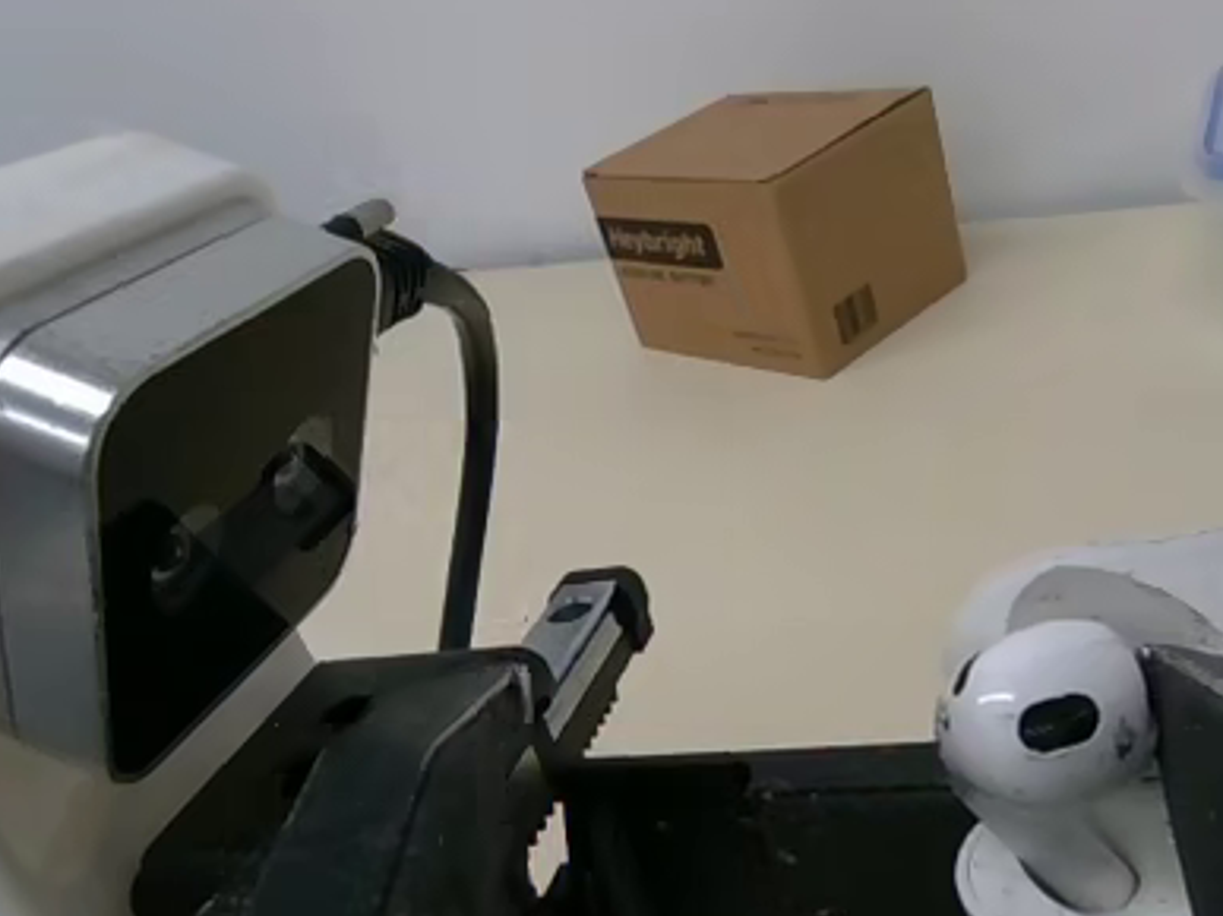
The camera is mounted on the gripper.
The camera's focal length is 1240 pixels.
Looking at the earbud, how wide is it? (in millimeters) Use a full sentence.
The span of the earbud from edge to edge is 16mm.
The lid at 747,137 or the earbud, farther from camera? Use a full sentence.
Seen from the camera, of the lid at 747,137 and the earbud the further one is the lid.
